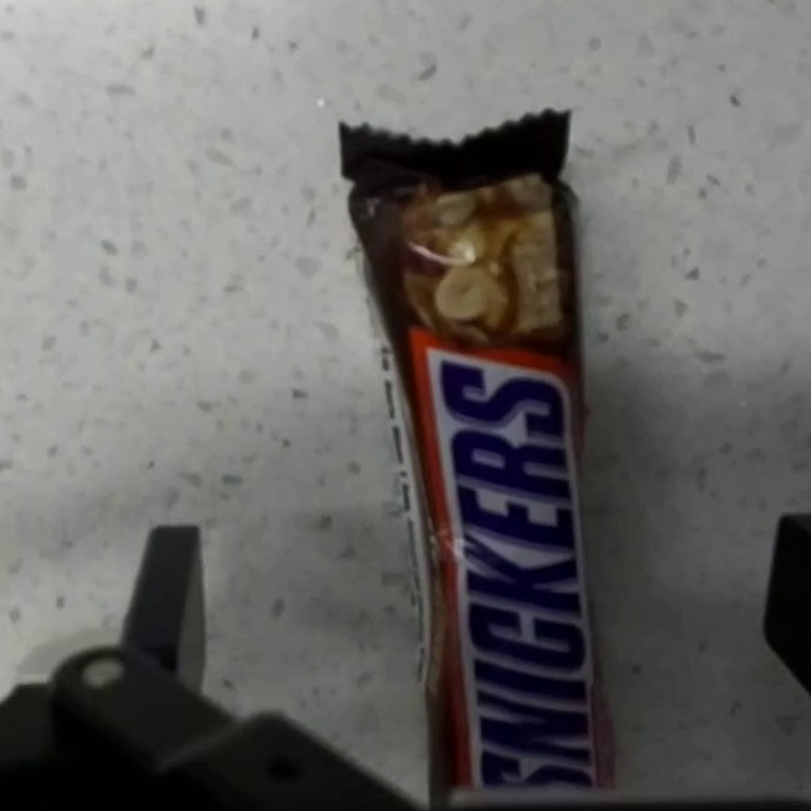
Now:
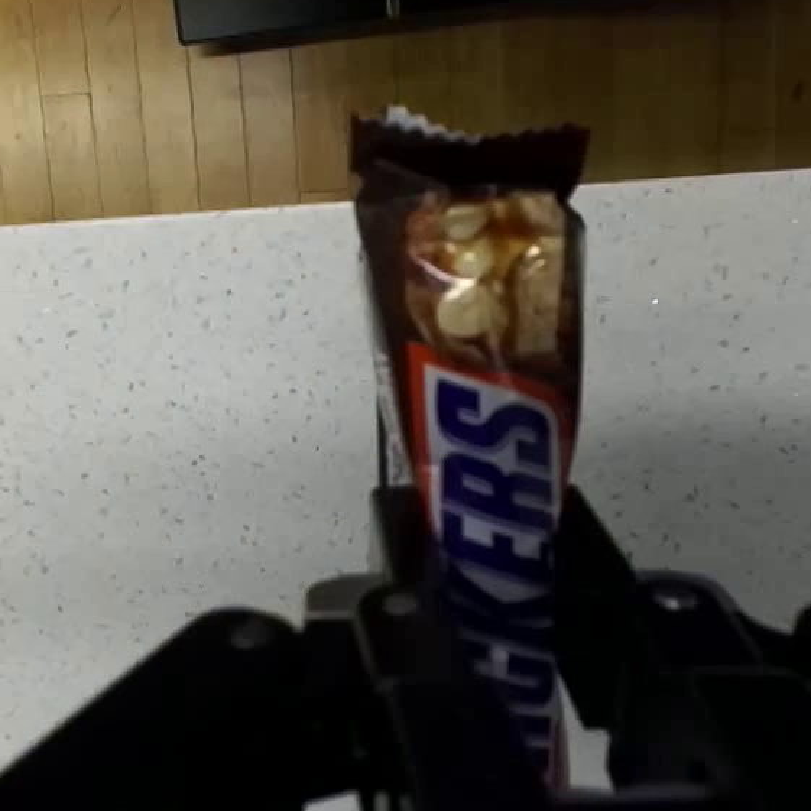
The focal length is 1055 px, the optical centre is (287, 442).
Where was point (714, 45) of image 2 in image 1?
out of view
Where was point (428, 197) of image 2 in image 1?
moved
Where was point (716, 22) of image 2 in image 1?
out of view
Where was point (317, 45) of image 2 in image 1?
out of view
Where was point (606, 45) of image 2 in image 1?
out of view
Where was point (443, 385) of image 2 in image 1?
moved
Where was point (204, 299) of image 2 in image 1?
out of view
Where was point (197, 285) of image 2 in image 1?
out of view
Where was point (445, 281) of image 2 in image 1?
moved
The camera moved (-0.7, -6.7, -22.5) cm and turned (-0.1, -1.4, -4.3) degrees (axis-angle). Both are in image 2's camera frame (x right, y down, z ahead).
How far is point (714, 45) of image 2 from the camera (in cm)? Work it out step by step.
Match in image 1: out of view, so can't triangulate
Depth by eye ≈ 112.9 cm
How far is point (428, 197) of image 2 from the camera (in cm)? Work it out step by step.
Match in image 1: it moved, so can't triangulate
Depth by eye ≈ 14.4 cm
